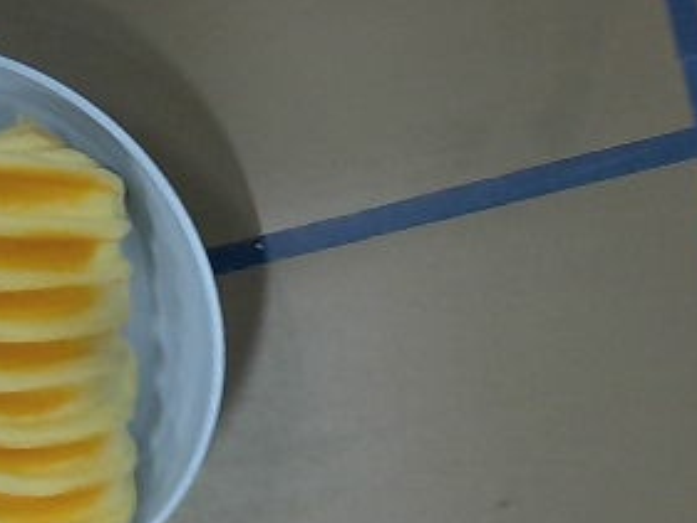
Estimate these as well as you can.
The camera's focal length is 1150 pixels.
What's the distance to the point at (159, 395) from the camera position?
15.9 inches.
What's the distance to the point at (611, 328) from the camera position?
15.2 inches.
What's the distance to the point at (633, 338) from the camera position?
15.2 inches.
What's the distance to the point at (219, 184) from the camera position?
15.2 inches.
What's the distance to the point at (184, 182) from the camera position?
15.3 inches.
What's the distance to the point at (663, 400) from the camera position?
15.4 inches.
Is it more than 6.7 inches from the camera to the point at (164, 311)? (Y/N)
Y.
